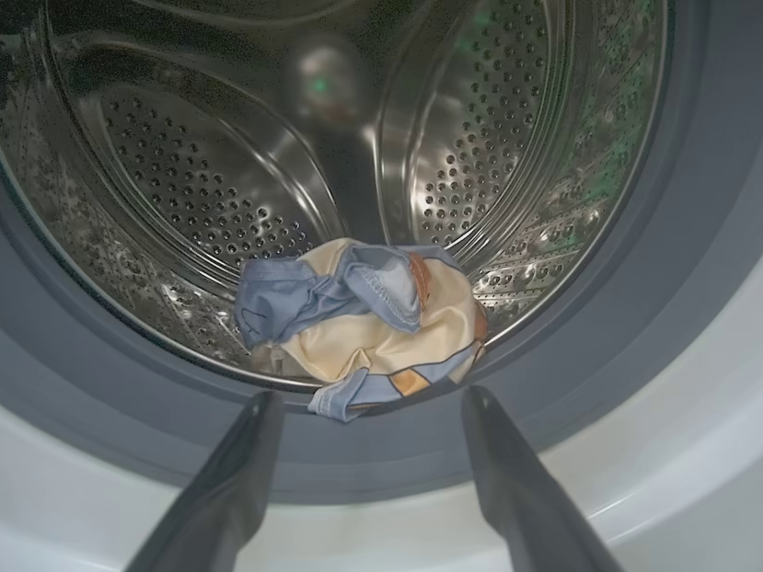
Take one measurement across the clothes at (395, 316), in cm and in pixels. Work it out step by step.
Real span ≈ 13.4 cm
Endpoints: (253, 351), (474, 297)
Span in pixels = √((474 − 253)² + (351 − 297)²) = 228 px
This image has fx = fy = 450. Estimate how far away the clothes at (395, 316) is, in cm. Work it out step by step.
Depth = focal length × real span ÷ span in pixels = 450 × 13.4 ÷ 228 = 26.4 cm
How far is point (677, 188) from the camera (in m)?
0.181
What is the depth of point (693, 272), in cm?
17.2
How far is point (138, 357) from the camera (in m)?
0.228
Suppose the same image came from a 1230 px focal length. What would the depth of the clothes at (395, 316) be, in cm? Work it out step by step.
Depth = focal length × real span ÷ span in pixels = 1230 × 13.4 ÷ 228 = 72.3 cm
